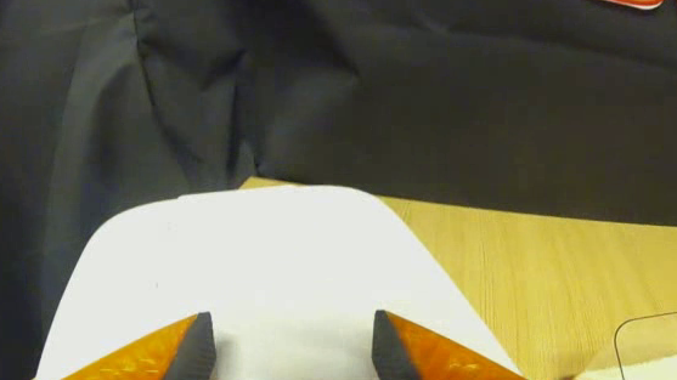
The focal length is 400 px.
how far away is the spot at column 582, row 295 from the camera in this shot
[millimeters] 427 millimeters
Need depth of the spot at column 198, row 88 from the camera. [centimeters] 64.9 centimeters
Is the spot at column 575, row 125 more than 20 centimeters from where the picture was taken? yes
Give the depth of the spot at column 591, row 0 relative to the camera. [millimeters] 339 millimeters
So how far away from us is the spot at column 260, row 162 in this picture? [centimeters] 71.9 centimeters
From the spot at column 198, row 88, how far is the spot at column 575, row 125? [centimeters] 62.4 centimeters
